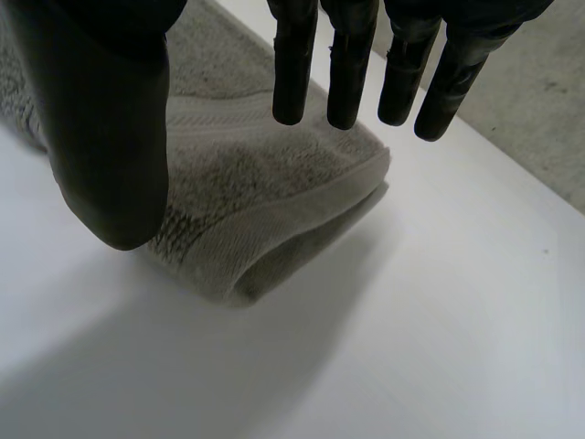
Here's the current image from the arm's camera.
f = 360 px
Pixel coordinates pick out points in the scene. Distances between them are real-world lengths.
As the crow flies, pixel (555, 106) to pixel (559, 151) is 66mm.
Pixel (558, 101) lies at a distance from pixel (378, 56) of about 276mm.
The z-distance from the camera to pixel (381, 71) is 560mm.
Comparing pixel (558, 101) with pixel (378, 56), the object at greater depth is pixel (378, 56).
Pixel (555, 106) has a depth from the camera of 515mm.
